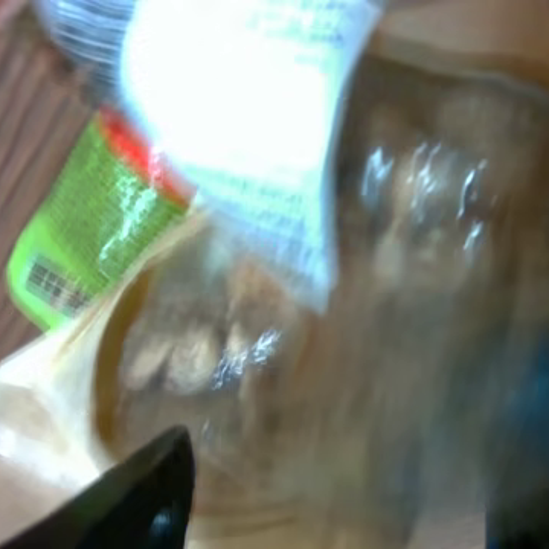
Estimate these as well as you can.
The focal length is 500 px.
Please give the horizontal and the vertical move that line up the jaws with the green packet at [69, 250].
Approximately 8.1 cm to the left and 1.6 cm up.

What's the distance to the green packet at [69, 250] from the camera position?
It's roughly 14.8 cm from the lens.

